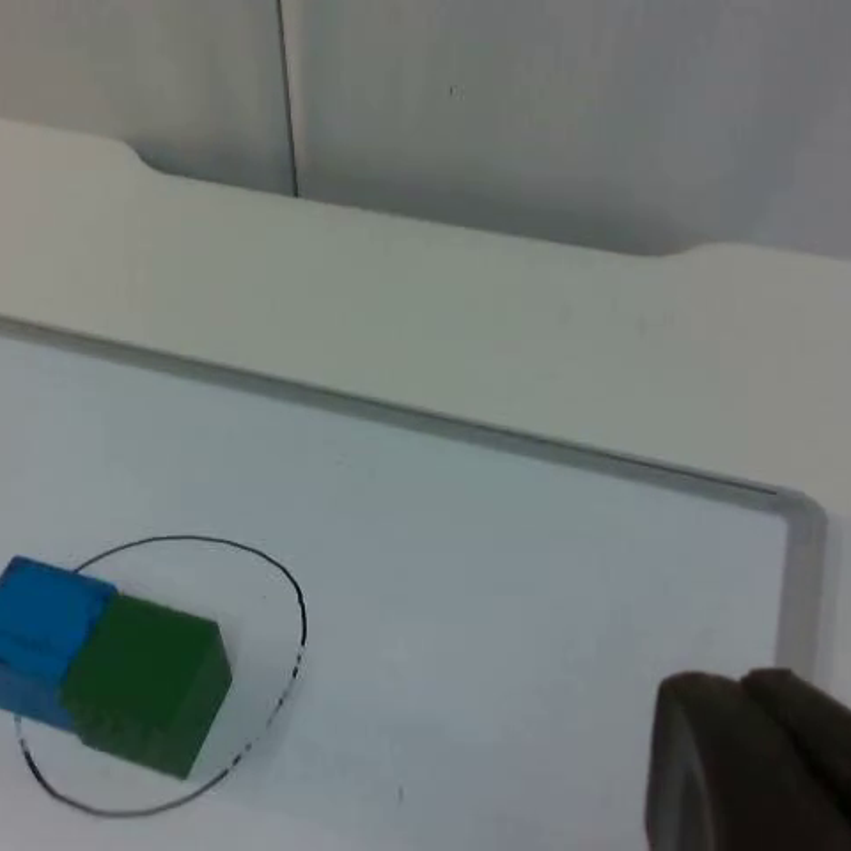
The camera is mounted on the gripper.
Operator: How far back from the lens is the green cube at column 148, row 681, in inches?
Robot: Relative to the camera, the green cube at column 148, row 681 sits at a depth of 16.5 in.
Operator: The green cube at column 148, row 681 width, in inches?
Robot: Edge to edge, the green cube at column 148, row 681 spans 2.6 in.
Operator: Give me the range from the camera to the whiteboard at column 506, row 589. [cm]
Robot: From the lens, the whiteboard at column 506, row 589 is about 49.4 cm away.
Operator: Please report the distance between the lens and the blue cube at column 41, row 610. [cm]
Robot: In this image, the depth of the blue cube at column 41, row 610 is roughly 43.8 cm.
